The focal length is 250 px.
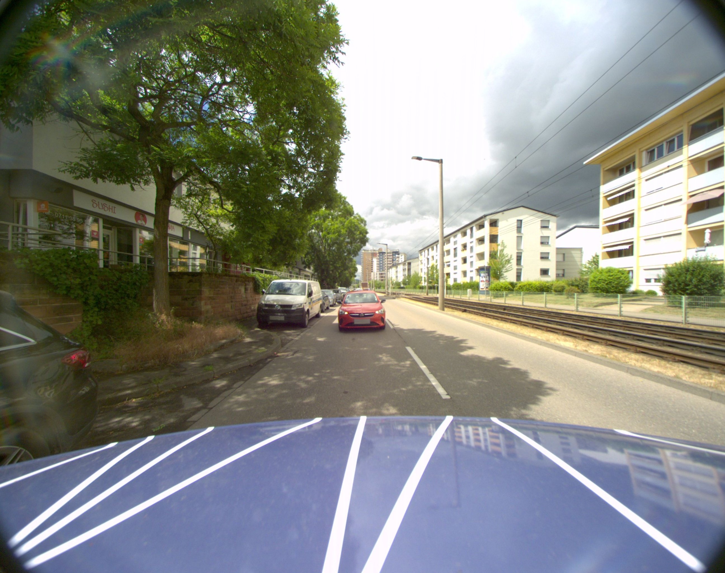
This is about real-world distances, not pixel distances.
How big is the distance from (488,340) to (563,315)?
33.2 feet

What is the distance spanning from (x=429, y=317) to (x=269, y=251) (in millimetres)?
8705

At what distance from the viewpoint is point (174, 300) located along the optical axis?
25.1 ft

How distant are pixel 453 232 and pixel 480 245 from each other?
453 inches

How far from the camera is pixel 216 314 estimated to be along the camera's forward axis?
27.8 feet

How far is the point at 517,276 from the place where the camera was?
42739 mm

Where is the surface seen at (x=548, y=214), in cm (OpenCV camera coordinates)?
(3090, -1253, 4274)

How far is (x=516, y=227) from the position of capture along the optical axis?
4253 cm

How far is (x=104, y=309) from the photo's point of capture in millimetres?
5596

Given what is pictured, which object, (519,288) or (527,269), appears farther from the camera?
(527,269)

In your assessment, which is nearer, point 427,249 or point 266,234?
point 266,234

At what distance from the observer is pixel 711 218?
57.8 ft

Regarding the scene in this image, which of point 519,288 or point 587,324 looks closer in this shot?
point 587,324

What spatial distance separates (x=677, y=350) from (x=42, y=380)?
38.1ft

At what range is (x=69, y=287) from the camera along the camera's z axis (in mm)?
4149

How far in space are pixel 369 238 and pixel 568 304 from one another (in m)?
21.0

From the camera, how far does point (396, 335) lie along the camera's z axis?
8.64 m

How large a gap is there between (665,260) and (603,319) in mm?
15414

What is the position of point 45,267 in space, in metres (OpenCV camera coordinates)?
(-4.81, -0.34, 3.85)

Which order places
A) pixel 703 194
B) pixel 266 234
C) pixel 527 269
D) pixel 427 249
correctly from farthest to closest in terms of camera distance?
pixel 427 249 → pixel 527 269 → pixel 703 194 → pixel 266 234

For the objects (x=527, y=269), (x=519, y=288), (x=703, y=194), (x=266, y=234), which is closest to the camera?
(x=266, y=234)

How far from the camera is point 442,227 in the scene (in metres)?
16.0

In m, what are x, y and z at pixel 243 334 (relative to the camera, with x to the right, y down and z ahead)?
(-3.59, 1.34, 7.57)
